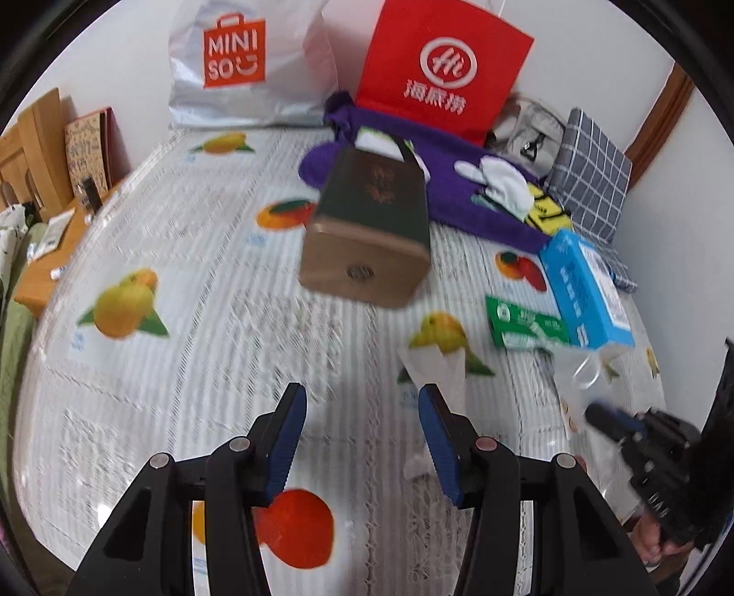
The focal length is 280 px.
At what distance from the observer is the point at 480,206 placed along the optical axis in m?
0.267

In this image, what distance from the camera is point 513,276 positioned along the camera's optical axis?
280mm

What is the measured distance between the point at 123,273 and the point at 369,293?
20.6 cm

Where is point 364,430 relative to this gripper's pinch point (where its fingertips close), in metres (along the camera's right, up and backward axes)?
(0.002, -0.034, -0.034)

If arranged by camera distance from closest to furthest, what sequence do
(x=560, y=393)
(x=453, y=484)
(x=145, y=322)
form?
(x=453, y=484), (x=145, y=322), (x=560, y=393)

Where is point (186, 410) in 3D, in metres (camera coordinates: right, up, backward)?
(-0.107, -0.056, -0.141)

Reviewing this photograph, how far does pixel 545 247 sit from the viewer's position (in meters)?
0.301

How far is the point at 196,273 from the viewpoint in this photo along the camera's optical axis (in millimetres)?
188

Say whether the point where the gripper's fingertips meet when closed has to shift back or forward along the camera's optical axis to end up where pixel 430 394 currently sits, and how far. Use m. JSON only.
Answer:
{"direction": "back", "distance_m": 0.023}

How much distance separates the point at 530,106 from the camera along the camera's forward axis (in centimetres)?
31.7

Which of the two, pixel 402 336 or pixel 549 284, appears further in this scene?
pixel 549 284

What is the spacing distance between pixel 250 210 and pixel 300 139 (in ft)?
0.541

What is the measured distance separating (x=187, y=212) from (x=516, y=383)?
0.334 m

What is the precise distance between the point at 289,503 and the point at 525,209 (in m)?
0.411

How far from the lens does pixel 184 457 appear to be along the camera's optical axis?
126 mm

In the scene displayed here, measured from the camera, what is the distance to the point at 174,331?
16.2 centimetres

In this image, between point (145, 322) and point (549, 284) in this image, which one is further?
point (549, 284)

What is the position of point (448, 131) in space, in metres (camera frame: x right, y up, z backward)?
(0.141, 0.305, -0.370)

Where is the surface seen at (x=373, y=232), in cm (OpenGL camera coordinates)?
(0.6, 5.1, -16.2)

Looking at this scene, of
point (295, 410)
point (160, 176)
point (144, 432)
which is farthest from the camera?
point (160, 176)

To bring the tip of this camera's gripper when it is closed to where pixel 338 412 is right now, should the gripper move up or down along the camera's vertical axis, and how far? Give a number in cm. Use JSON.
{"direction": "down", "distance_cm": 2.3}

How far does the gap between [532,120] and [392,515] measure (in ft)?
1.918

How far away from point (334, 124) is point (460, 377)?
343 mm

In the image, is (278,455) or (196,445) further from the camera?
(196,445)

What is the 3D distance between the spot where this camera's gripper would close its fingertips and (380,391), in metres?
0.052

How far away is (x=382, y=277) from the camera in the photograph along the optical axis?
184 mm

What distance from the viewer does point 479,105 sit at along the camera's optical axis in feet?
1.056
